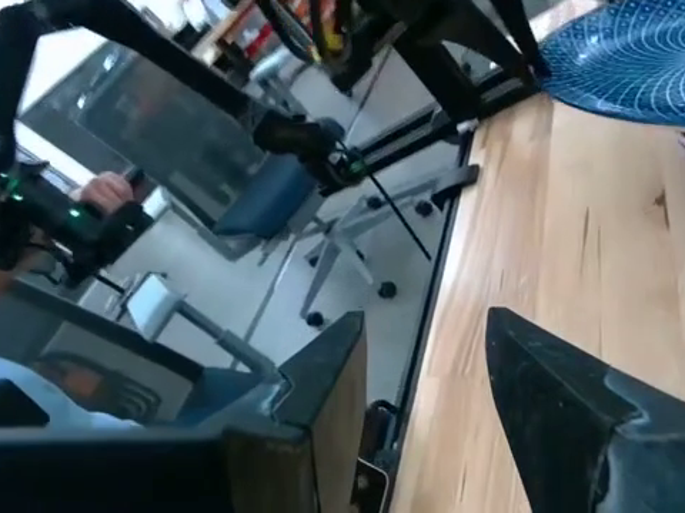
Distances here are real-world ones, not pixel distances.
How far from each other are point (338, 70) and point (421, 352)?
0.225 metres

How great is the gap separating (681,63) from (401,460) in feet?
1.013

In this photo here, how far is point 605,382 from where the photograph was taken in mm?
68

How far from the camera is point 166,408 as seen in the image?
914mm

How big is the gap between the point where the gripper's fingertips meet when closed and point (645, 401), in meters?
0.051

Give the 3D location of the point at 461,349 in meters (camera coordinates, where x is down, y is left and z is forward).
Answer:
(0.071, -0.091, 0.347)

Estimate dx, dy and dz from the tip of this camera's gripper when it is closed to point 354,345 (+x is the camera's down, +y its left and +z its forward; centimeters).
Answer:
(-0.1, 1.7, -1.8)

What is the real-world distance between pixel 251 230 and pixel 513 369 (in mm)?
1467

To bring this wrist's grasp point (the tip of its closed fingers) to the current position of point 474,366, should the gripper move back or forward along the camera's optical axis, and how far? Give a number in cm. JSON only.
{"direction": "forward", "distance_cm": 22.1}

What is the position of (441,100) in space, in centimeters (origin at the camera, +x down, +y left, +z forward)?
(-18.1, -11.5, 52.9)

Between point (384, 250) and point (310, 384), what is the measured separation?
188.5 centimetres

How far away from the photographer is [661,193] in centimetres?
30.1

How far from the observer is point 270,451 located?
0.049m

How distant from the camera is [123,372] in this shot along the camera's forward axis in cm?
90.2

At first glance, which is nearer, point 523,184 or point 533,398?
point 533,398

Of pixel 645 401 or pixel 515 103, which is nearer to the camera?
pixel 645 401

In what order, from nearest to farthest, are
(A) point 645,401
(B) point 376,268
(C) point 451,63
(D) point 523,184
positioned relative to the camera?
(A) point 645,401 → (D) point 523,184 → (C) point 451,63 → (B) point 376,268

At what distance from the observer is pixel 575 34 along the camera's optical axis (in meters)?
0.287

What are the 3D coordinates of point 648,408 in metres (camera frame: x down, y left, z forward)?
(0.021, -0.042, 0.060)

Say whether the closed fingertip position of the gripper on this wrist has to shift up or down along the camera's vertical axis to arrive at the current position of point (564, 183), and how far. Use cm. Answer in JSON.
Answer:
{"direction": "up", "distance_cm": 8.0}

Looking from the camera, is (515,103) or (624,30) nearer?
(624,30)

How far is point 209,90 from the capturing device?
0.632 meters

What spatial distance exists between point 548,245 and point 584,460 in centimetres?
31.1

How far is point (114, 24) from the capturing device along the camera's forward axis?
56.1 cm

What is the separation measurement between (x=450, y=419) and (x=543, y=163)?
0.805 feet

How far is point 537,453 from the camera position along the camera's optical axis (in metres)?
0.078

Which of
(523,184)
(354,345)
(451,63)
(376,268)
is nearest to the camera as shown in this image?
(354,345)
